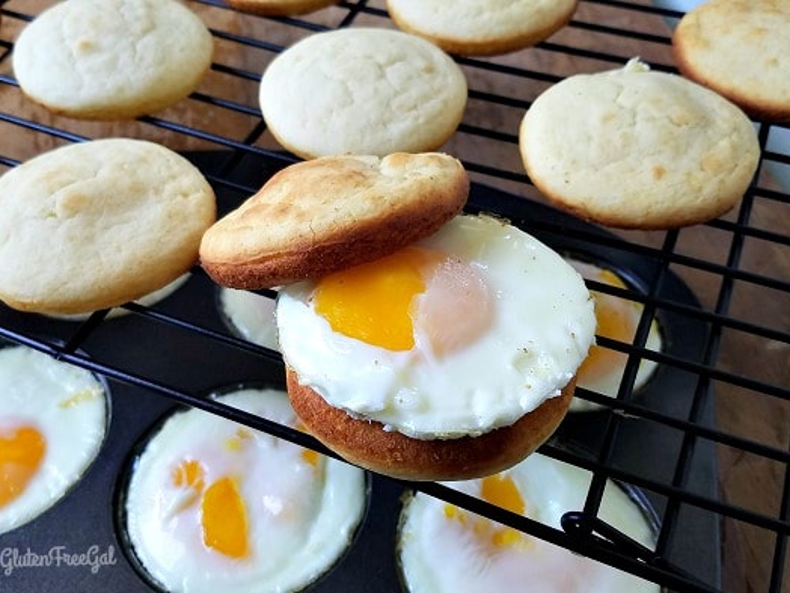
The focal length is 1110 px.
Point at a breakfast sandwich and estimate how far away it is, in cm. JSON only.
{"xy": [409, 313], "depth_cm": 32.1}
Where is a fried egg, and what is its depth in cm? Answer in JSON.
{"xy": [442, 331], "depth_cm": 31.9}
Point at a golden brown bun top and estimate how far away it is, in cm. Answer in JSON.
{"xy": [333, 216], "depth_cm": 32.1}
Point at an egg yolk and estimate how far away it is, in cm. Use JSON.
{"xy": [407, 302], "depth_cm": 32.3}
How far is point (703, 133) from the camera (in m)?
0.42
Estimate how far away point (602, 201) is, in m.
0.41
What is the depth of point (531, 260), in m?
0.35
